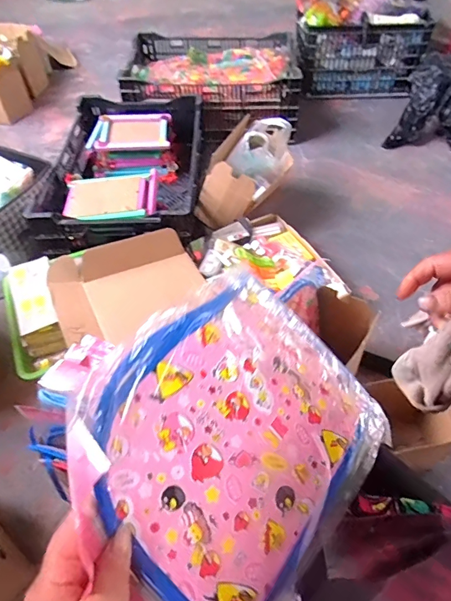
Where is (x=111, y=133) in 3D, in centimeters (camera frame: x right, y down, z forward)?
(-35.4, -52.2, 135.3)

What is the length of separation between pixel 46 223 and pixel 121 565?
3.127 ft

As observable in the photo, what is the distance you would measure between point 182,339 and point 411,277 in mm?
203

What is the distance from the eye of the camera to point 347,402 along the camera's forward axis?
430 millimetres

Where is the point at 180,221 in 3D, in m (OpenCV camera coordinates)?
(-0.110, -0.193, 1.064)

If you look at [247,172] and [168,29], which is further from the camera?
[168,29]

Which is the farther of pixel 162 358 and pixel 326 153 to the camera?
pixel 326 153

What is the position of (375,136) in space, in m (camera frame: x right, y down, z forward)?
(0.561, -0.611, 1.585)

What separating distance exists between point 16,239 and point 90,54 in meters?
1.45

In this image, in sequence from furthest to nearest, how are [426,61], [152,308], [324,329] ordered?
[426,61], [152,308], [324,329]

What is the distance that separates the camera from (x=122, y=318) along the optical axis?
0.96 meters

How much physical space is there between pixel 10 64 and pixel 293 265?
53.65 inches

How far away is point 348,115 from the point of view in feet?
5.57

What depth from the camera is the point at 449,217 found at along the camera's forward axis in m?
1.32

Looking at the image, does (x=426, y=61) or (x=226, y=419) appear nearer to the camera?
(x=226, y=419)

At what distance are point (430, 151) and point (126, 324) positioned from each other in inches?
48.60

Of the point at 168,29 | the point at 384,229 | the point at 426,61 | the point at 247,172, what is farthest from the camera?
the point at 168,29

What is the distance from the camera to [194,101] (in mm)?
1400

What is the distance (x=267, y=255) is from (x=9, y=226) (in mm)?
652

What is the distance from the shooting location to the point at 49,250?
1138 mm

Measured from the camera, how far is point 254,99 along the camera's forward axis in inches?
57.66

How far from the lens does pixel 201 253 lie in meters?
1.11

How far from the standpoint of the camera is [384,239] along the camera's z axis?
49.64 inches
